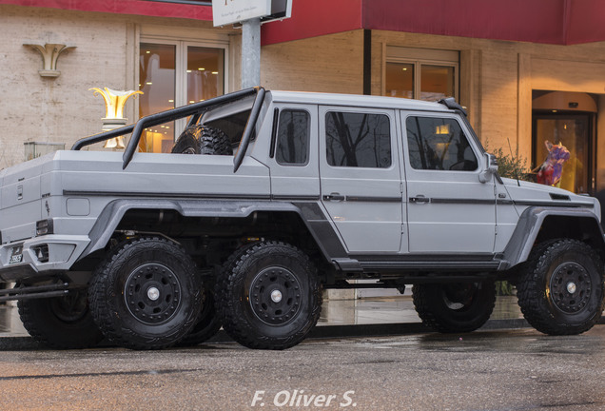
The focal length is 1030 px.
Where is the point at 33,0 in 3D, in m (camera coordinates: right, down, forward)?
(-4.17, -3.18, 15.98)

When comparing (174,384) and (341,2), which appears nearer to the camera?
(174,384)

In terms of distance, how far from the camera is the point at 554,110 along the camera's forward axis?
22.2 metres

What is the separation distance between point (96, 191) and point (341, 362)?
2.37 m

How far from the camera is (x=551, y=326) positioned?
9938 millimetres

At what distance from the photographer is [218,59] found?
18.8 metres

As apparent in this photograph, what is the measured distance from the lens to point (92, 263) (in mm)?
8391

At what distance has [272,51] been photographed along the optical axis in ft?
61.3

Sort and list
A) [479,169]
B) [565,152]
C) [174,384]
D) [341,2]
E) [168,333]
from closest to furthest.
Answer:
[174,384] → [168,333] → [479,169] → [341,2] → [565,152]

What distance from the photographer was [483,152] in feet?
32.7

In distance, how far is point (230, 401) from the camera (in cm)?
571

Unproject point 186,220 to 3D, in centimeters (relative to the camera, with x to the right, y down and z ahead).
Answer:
(-97, 12, 861)

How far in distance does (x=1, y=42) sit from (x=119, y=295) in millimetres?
9972

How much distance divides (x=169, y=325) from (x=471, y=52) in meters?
14.0

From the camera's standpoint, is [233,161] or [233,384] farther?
[233,161]

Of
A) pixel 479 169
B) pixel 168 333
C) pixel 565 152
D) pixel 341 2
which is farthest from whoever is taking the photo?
pixel 565 152

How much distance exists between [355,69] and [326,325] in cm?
913

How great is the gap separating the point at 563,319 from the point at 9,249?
17.1 ft

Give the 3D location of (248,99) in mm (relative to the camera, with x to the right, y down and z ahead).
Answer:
(-500, -986, 9570)

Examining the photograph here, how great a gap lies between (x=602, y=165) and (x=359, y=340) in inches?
538

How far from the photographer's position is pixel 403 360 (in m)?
7.67

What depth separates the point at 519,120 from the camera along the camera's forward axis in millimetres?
21156

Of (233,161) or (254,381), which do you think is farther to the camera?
(233,161)
